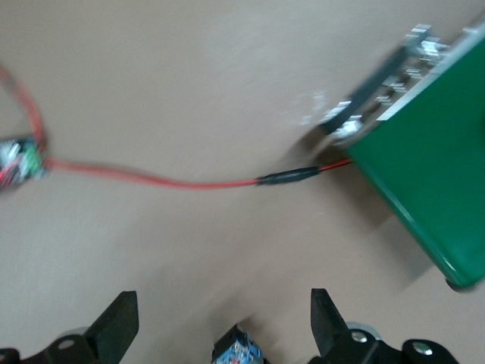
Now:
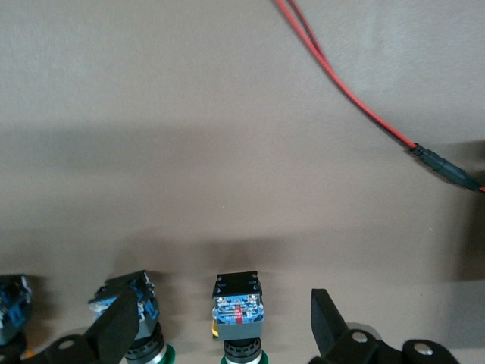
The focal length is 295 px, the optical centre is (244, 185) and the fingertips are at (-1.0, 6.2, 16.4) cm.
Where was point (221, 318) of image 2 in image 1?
out of view
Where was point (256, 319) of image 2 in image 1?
[249, 360]
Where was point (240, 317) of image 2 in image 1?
out of view
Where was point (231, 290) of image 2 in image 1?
[220, 351]
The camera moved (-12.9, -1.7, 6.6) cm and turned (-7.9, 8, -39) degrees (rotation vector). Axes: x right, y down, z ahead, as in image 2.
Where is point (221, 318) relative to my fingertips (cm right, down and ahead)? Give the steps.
Match in image 1: out of view, so can't triangulate
Depth by eye ≈ 21.0 cm
Right of the camera = (x - centre x) * depth / focal length = (221 - 244) * 21.0 / 295 = -1.6 cm
Down from the camera = (y - centre y) * depth / focal length = (318 - 185) * 21.0 / 295 = 9.5 cm
From the fingertips = (right, down, depth) - fingertips = (-1.6, 9.5, 21.0) - (-1.0, 6.2, 16.4) = (-0.6, 3.3, 4.6) cm
Between the fingers? no
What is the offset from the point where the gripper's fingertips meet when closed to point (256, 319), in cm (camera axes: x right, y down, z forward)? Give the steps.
Match in image 1: (249, 360)
Lens distortion: small
Without the rotation = (249, 360) rotated by (7.9, -8, 39) degrees = (116, 269)
Disparity in x = 116 - 256 = -140 px
Pixels from centre = 116 - 244 = -128 px
Depth = (focal length * move right - pixels from centre * move ahead) / disparity = (295 * (-12.9) - (-128) * 6.6) / (-140) = (-3805.5 - (-844.8)) / (-140) = -2960.7 / (-140) = 21.1 cm
Right of the camera = (x - centre x) * depth / focal length = (256 - 244) * 21.1 / 295 = 0.9 cm
Down from the camera = (y - centre y) * depth / focal length = (319 - 185) * 21.1 / 295 = 9.6 cm
From the fingertips = (right, down, depth) - fingertips = (0.9, 9.6, 21.1) - (-1.0, 6.2, 16.4) = (1.9, 3.4, 4.7) cm
Between the fingers? no
